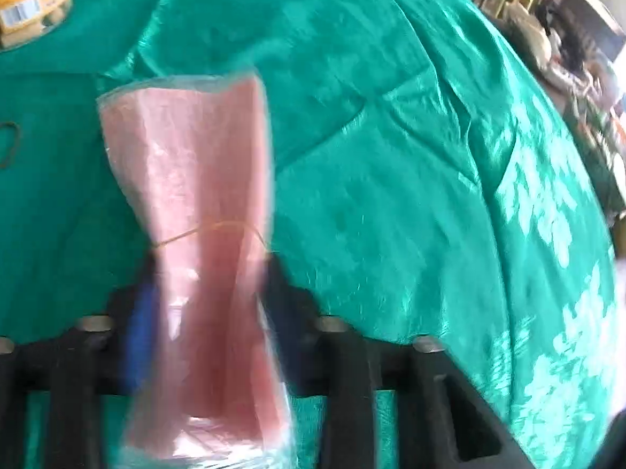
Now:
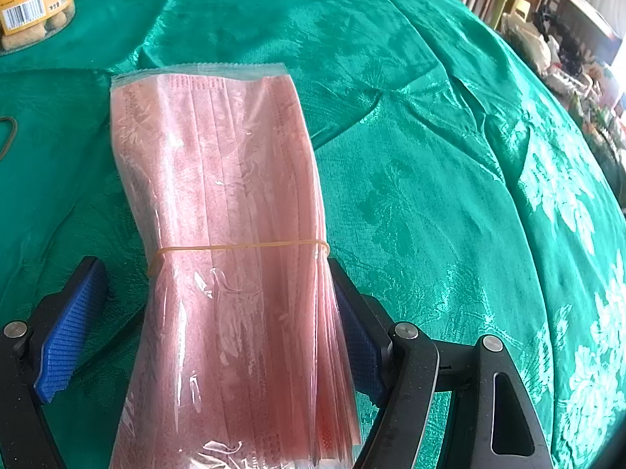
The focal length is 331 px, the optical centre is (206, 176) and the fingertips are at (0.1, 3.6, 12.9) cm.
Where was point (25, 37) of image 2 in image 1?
[24, 34]
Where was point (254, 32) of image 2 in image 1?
[248, 31]
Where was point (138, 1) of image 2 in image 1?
out of view
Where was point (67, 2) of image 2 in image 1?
out of view
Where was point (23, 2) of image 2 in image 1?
[19, 2]
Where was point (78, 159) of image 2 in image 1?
[79, 165]
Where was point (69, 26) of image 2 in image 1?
[67, 21]
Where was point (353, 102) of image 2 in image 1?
[337, 108]
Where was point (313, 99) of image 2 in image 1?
[298, 105]
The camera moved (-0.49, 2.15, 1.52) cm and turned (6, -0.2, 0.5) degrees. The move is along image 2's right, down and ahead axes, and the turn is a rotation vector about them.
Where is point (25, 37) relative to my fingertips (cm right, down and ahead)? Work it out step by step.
In image 1: (24, 34)
Lens distortion: noticeable, but triangulation still works here
Without the rotation = (24, 34) rotated by (-6, 0.2, -0.5) degrees = (31, 75)
Parallax in y = 75 - 37 = 38 px
Pixels from centre = 75 - 176 = -101 px
Depth = (focal length · move down - pixels from centre · move ahead) / parallax = (331 · 2.15 - (-101) · 1.52) / 38 = (711.65 - (-153.52)) / 38 = 865.17 / 38 = 22.8 cm
Right of the camera ≈ -15.1 cm
Down from the camera ≈ -11.6 cm
From the fingertips = (right, down, depth) - fingertips = (-15.1, -11.6, 22.8) - (0.1, 3.6, 12.9) = (-15.2, -15.2, 9.9) cm
Between the fingers? no
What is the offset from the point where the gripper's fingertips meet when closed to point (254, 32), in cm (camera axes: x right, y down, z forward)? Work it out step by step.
In image 1: (248, 31)
Lens distortion: small
Without the rotation = (248, 31) rotated by (-6, 0.2, -0.5) degrees = (246, 70)
Parallax in y = 70 - 32 = 38 px
Pixels from centre = 70 - 176 = -106 px
Depth = (focal length · move down - pixels from centre · move ahead) / parallax = (331 · 2.15 - (-106) · 1.52) / 38 = (711.65 - (-161.12)) / 38 = 872.77 / 38 = 23.0 cm
Right of the camera ≈ 3.6 cm
Down from the camera ≈ -10.8 cm
From the fingertips = (right, down, depth) - fingertips = (3.6, -10.8, 23.0) - (0.1, 3.6, 12.9) = (3.5, -14.4, 10.1) cm
Between the fingers? no
